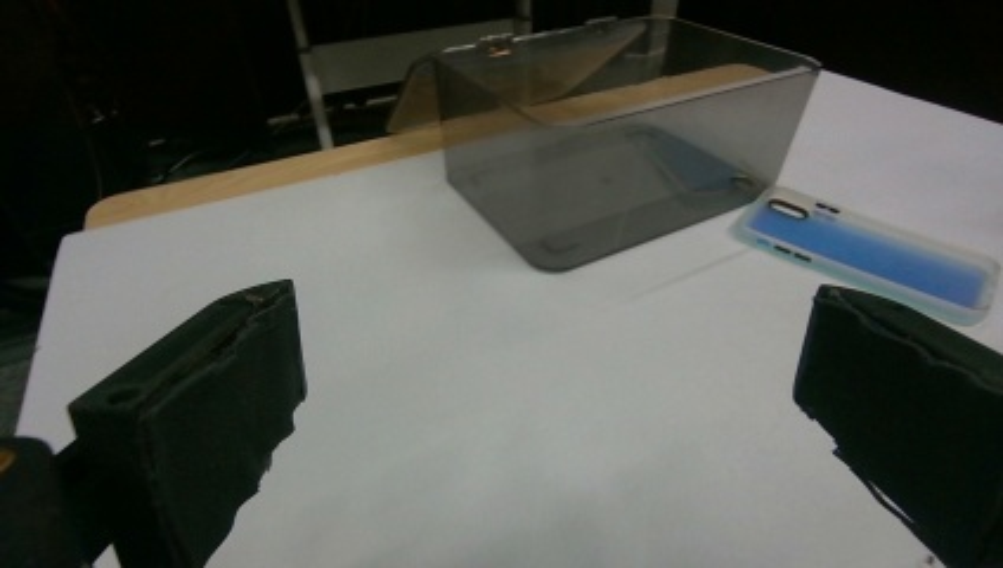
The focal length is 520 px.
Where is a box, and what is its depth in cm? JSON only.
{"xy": [618, 119], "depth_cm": 28.0}
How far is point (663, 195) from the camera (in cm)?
33.7
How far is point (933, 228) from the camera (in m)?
0.370
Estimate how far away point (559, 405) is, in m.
0.253
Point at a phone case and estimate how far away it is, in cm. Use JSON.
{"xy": [914, 268], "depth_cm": 33.4}
